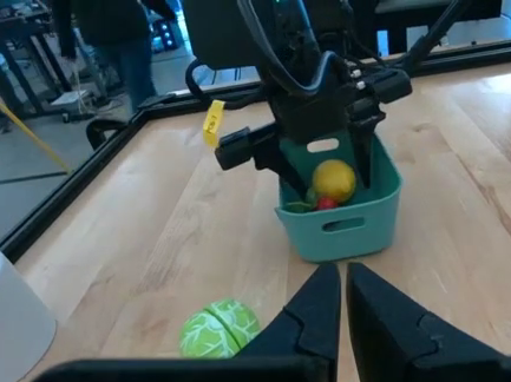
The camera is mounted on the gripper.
pick left or right: which way must the yellow lemon at 334,178 move to be horizontally centred in the image?
[1] right
[2] left
2
Does the yellow lemon at 334,178 measure over 6cm across?
[1] Yes
[2] No
2
